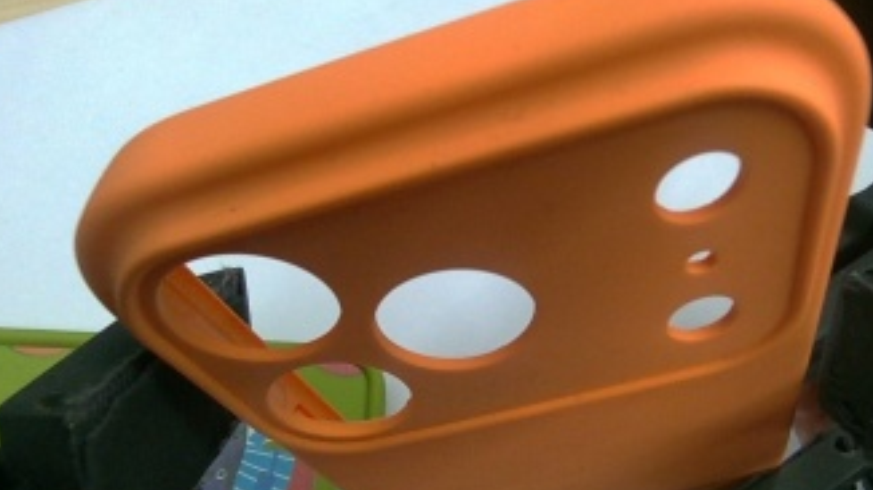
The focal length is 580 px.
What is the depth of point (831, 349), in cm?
7.9
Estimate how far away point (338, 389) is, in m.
0.20
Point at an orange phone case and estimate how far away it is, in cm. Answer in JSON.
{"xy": [475, 148], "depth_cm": 4.7}
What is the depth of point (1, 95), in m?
0.26
